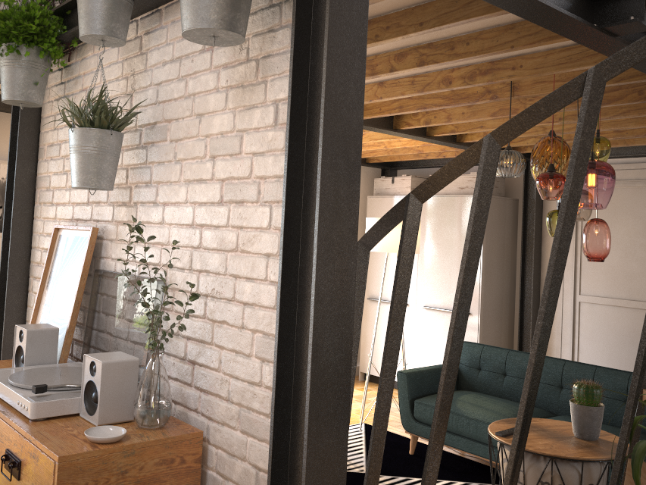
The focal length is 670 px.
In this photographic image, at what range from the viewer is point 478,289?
627 centimetres

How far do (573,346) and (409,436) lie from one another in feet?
6.01

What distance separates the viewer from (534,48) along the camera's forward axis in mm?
3204

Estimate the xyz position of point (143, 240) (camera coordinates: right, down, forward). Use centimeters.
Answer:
(-56, -1, 207)

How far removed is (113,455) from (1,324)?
1826 mm

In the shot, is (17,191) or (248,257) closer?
(248,257)

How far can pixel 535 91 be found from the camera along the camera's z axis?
367 cm

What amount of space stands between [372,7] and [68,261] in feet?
5.35

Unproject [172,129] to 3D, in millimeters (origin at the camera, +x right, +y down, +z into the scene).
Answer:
(-516, -388, 2265)

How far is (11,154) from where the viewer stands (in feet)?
10.8

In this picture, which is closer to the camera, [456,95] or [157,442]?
[157,442]

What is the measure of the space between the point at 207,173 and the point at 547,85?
2.28 meters

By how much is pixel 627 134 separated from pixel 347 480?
3.16 metres

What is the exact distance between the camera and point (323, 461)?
1.59m

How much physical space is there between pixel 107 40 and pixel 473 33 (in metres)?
1.59

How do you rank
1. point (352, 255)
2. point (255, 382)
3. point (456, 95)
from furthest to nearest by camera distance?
point (456, 95) → point (255, 382) → point (352, 255)

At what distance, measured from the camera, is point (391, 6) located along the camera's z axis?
106 inches

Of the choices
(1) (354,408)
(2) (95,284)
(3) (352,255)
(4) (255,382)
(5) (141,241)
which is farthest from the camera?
(1) (354,408)

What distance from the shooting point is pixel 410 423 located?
4.94 meters

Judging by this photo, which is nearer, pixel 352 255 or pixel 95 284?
pixel 352 255

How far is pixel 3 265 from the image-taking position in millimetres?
3297

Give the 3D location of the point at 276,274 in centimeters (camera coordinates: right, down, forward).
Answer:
(-13, 9, 181)

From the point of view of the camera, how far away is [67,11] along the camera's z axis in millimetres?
2821
